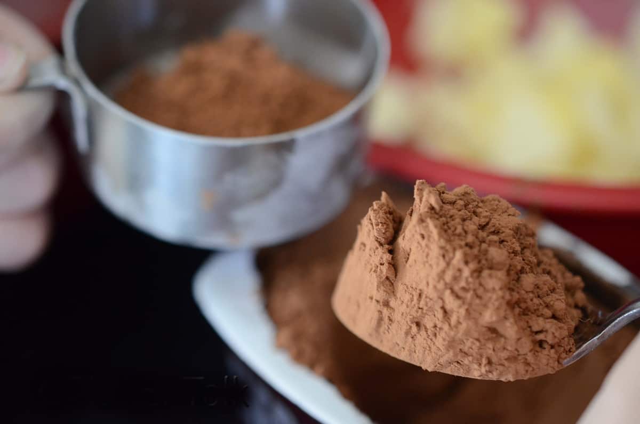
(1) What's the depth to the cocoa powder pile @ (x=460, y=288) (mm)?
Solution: ~173mm.
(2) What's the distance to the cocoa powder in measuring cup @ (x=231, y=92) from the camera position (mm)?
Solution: ~249mm.
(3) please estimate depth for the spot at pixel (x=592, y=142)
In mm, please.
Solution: ~331mm.
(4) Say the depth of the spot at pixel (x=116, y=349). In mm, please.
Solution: ~243mm.
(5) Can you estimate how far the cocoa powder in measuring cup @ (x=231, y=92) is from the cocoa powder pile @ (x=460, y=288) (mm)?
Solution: ~100mm.
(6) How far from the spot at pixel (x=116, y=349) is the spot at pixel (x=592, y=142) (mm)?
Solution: ~177mm.
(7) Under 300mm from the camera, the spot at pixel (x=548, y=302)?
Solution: Yes.
